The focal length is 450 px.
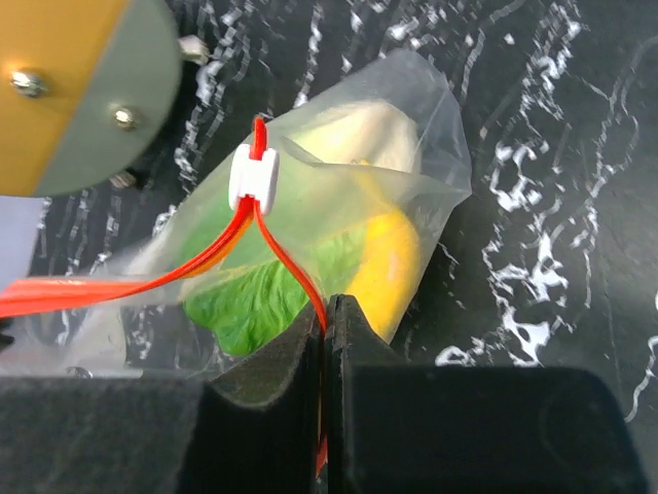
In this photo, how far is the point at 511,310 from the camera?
0.263m

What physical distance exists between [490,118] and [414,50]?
0.079m

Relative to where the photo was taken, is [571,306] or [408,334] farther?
[408,334]

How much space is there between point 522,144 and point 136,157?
1.186 feet

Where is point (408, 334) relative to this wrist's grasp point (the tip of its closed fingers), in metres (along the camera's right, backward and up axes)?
(0.054, -0.150, -0.041)

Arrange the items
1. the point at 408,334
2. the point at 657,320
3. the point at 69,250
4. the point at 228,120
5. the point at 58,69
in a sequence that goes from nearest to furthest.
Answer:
the point at 657,320 → the point at 408,334 → the point at 58,69 → the point at 228,120 → the point at 69,250

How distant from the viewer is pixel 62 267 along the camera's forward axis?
56.4cm

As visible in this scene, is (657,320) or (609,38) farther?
(609,38)

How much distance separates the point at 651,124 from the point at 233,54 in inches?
13.53

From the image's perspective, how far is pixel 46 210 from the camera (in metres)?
0.599

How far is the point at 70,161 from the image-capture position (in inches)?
16.10

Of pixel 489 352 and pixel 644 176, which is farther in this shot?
pixel 489 352

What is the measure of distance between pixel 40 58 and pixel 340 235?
0.897ft

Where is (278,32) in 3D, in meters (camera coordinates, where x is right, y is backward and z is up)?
(-0.044, -0.391, 0.186)

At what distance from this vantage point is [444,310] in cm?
28.7

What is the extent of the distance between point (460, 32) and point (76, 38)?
0.283 m

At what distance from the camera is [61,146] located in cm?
39.4

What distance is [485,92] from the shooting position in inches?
11.15

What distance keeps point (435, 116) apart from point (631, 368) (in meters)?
0.192

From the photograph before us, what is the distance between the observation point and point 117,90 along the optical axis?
390mm

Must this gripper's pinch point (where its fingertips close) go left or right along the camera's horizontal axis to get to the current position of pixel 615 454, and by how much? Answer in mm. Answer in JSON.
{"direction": "right", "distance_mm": 20}

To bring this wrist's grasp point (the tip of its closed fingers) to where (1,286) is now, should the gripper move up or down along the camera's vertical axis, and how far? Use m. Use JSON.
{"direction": "down", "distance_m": 0.036}

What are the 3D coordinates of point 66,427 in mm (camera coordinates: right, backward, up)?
(-19, -32, -13)

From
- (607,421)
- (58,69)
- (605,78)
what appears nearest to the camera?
(607,421)

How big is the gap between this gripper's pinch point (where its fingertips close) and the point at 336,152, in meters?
0.139

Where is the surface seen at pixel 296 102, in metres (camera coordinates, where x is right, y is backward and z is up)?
(-0.026, -0.372, 0.120)

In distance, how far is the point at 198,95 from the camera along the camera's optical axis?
0.444 meters
